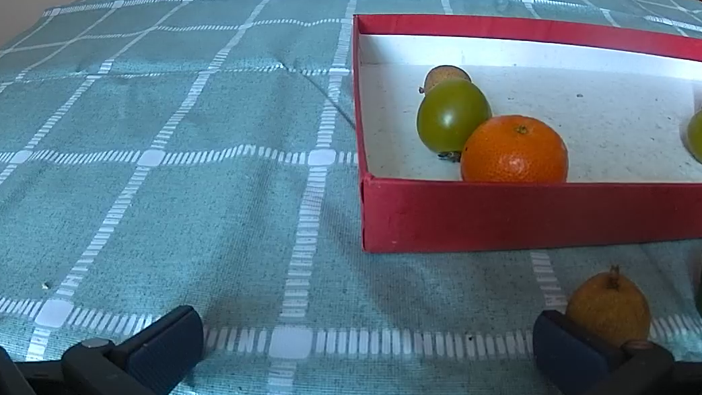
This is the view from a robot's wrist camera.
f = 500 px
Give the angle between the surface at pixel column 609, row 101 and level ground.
2 degrees

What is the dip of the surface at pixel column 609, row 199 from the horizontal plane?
86 degrees

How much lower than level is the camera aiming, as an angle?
38 degrees

